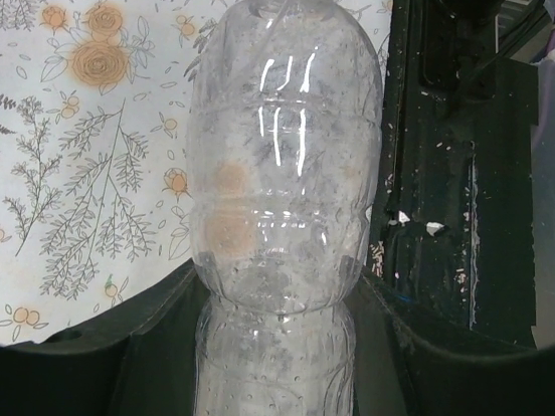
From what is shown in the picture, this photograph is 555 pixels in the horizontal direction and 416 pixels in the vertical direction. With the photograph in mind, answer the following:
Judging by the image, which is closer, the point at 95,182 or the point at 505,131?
the point at 95,182

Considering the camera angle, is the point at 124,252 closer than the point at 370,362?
No

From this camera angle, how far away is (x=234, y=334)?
3.89 inches

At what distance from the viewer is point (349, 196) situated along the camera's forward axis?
0.325ft

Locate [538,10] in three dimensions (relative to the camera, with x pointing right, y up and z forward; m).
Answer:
(0.263, 0.199, 0.394)

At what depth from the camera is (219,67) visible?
10.8 cm

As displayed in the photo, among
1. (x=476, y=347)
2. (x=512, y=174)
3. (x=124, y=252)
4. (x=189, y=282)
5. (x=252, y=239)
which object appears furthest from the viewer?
(x=512, y=174)

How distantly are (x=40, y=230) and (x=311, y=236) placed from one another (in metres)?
0.250

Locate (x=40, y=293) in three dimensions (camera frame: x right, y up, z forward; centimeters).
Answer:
(-16.0, -5.8, 26.4)

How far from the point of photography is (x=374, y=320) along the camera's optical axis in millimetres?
96

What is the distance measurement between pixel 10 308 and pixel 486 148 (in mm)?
387

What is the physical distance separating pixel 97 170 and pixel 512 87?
0.368m

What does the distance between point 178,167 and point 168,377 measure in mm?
223

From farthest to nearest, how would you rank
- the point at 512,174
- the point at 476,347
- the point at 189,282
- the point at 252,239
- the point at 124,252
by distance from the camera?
the point at 512,174, the point at 124,252, the point at 189,282, the point at 252,239, the point at 476,347

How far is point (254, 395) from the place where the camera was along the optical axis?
0.316 ft

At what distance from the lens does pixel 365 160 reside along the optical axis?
0.335ft

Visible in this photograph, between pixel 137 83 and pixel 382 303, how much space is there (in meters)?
0.286

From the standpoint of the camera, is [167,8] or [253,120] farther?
[167,8]

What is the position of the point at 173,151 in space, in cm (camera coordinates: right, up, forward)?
(-7.9, 4.3, 30.3)

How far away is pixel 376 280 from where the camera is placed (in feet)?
0.378

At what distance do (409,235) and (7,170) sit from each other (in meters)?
0.306

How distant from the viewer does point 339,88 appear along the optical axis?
3.90 inches

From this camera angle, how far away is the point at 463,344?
70mm
